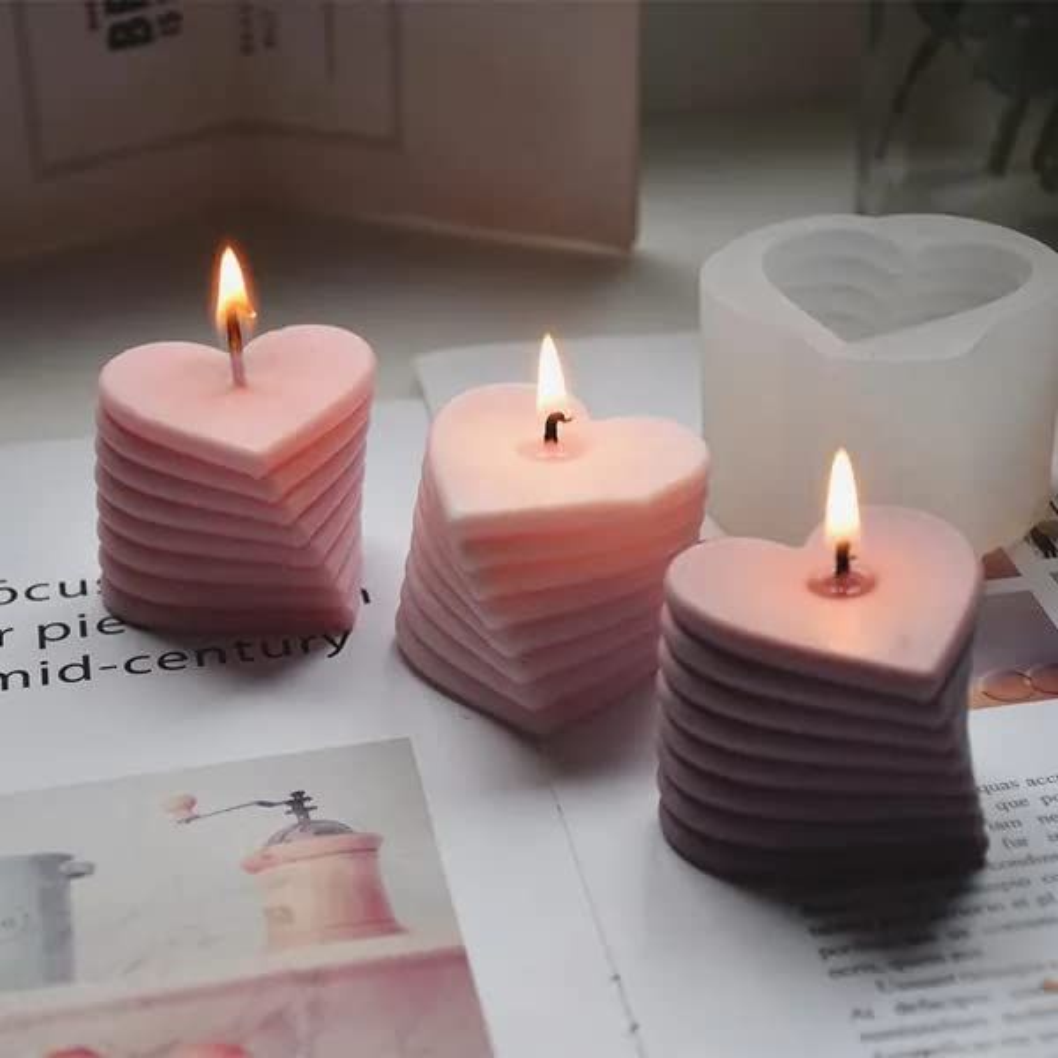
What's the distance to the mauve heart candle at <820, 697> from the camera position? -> The mauve heart candle at <820, 697> sits about 0.519 metres away.
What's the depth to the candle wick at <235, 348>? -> Maybe 0.604 metres.
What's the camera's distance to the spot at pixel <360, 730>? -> About 0.581 metres.
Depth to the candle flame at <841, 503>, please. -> The depth is 0.541 metres.
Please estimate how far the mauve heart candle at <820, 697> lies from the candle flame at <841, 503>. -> My estimate is 0.041 metres.
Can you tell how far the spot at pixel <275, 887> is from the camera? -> About 0.538 metres.
